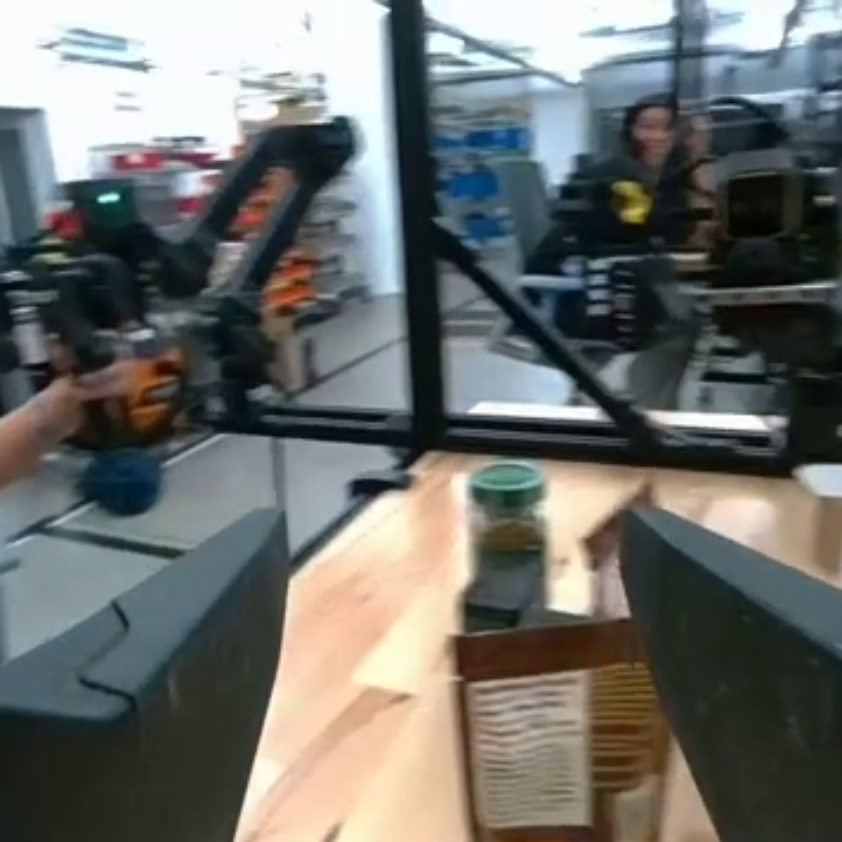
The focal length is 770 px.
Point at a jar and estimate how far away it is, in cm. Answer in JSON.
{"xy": [508, 484], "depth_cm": 42.6}
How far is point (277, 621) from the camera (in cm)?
10.2
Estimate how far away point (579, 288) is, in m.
2.422
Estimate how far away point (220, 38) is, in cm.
457.5
